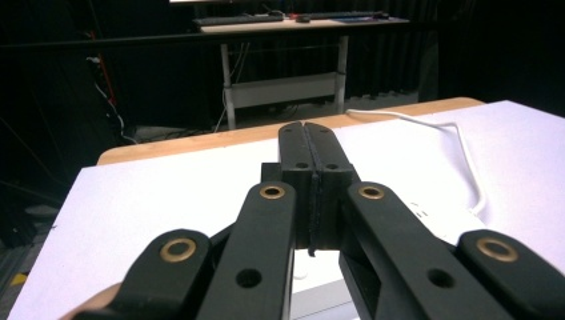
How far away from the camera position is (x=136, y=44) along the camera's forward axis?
1.01 m

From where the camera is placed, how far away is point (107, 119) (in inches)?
55.98

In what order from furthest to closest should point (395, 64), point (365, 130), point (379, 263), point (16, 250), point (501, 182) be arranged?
point (395, 64), point (16, 250), point (365, 130), point (501, 182), point (379, 263)

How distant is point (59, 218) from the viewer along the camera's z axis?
1.050ft

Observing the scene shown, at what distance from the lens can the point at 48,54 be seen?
3.100 feet

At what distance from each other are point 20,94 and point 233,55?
4.182 ft

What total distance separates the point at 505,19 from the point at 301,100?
129.4 cm

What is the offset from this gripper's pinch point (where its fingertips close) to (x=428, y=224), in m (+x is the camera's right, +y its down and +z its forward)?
(0.120, 0.055, 0.145)

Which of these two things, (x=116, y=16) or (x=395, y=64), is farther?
(x=395, y=64)

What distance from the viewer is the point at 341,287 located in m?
0.21

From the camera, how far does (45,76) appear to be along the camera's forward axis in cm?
117.9

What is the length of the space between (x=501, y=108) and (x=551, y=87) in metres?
0.68

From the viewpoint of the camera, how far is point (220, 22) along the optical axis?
1440 mm

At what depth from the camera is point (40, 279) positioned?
250mm

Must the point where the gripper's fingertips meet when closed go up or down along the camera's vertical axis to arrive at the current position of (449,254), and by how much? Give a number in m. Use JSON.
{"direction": "down", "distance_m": 0.016}

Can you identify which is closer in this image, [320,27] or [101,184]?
[101,184]

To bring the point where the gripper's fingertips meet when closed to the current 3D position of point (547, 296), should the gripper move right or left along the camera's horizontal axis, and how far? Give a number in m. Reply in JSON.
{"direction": "right", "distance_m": 0.035}

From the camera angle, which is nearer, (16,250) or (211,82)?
(16,250)

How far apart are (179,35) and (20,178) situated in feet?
2.90

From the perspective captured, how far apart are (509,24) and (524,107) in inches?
33.54

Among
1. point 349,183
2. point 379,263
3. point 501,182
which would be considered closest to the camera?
point 379,263

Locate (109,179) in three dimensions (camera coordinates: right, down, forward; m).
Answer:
(-0.233, 0.026, 0.389)

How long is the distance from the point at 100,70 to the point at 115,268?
1.94m

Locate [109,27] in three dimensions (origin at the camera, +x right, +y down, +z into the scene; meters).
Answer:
(-1.053, -0.810, 1.749)

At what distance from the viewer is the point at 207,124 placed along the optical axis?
2074mm

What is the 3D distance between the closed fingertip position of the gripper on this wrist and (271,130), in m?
0.45

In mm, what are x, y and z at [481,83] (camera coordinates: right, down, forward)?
(924, -357, 1333)
